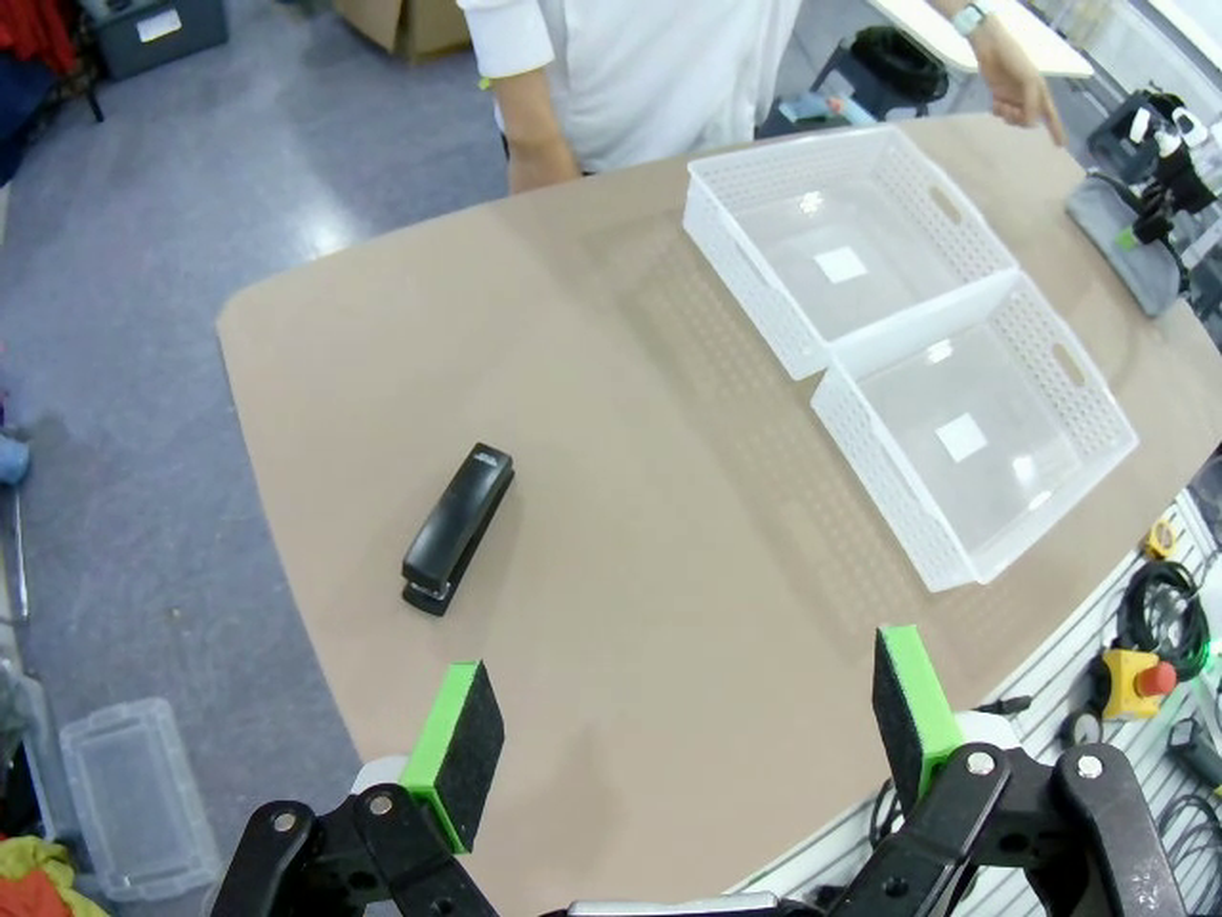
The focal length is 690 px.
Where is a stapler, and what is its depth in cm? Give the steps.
Position in the image: (461, 528)
Endpoints: (413, 606), (493, 450)
Apparent size = √((493 − 413)² + (606 − 450)²) = 175 px
True size ≈ 12.0 cm
Depth = focal length × true size / apparent size = 690 × 12.0 / 175 = 47.3 cm
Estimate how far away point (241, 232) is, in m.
1.659
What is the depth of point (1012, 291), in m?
0.615
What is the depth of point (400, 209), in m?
1.757
